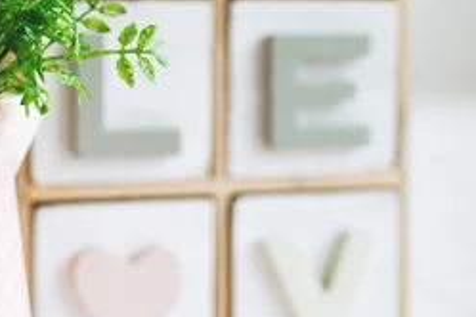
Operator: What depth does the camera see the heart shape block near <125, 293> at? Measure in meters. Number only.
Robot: 0.740
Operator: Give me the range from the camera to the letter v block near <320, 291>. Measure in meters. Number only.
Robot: 0.764
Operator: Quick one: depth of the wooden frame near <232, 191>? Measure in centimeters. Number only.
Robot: 75.8
